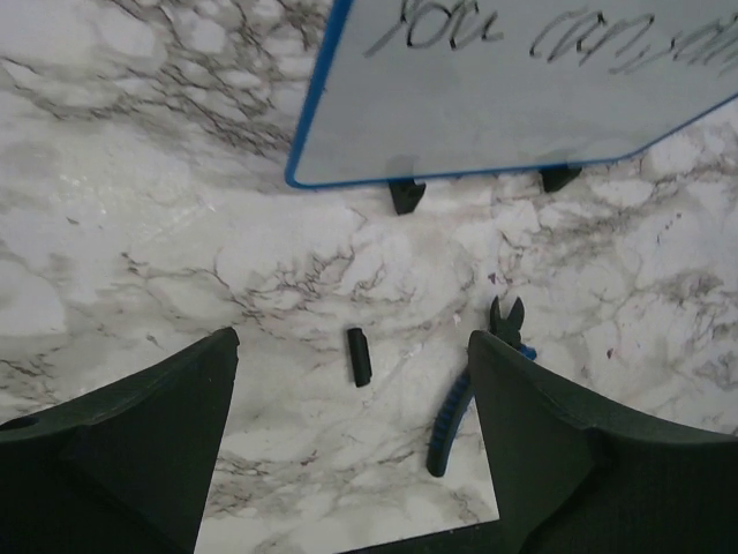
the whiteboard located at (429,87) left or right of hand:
Right.
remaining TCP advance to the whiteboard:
12.5 centimeters.
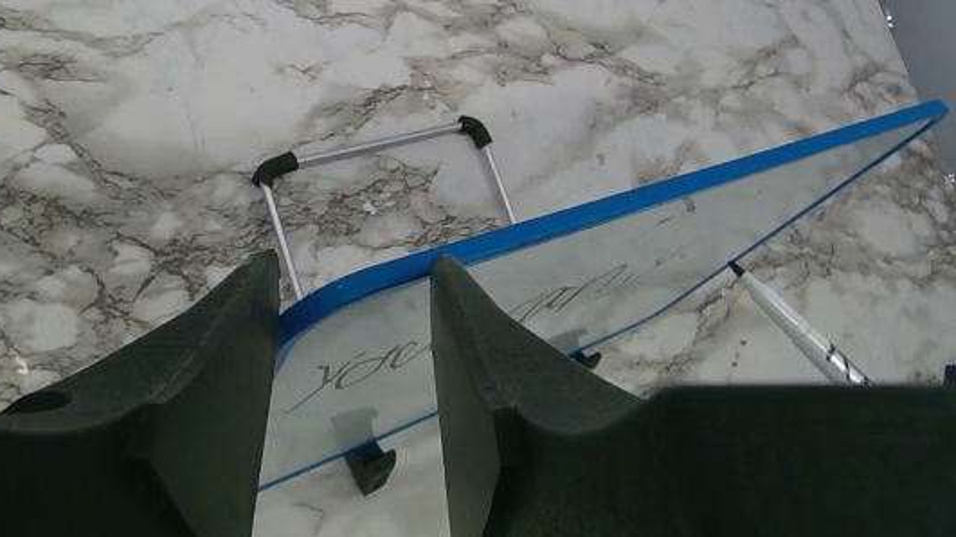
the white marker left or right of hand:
Right.
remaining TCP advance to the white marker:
3.8 centimeters.
